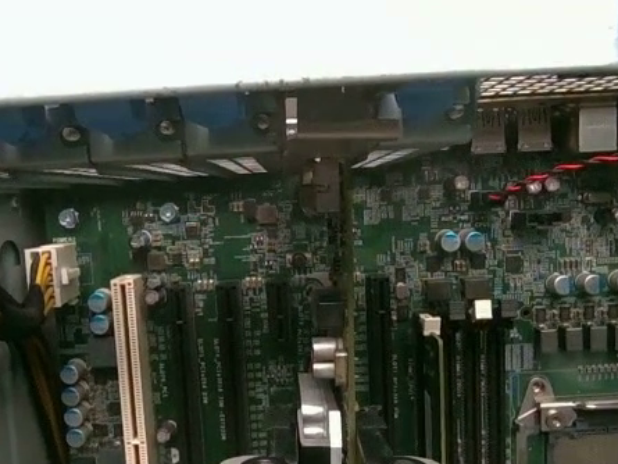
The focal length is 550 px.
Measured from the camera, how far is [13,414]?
0.660ft

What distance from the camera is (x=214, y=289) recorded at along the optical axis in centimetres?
22.6

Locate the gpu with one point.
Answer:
(324, 439)

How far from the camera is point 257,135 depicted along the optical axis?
0.385 feet

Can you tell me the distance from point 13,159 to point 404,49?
0.087m

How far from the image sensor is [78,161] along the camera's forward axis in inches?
4.62

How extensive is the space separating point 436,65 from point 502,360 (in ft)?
0.591

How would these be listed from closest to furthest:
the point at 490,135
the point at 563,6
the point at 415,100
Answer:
the point at 563,6 → the point at 415,100 → the point at 490,135

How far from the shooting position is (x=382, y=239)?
227 mm

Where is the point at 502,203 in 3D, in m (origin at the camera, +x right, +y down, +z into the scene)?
(0.074, -0.011, 0.213)

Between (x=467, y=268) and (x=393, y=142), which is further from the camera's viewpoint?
(x=467, y=268)

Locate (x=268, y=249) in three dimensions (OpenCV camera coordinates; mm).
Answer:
(-17, 7, 226)

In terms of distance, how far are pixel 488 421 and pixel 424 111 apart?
16.6 cm

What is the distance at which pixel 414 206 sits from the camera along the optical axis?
0.227 metres

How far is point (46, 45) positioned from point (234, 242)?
0.155 meters

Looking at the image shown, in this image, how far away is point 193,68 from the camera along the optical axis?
0.244 ft

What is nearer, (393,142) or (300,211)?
(393,142)

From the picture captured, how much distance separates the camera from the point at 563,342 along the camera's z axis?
227 millimetres
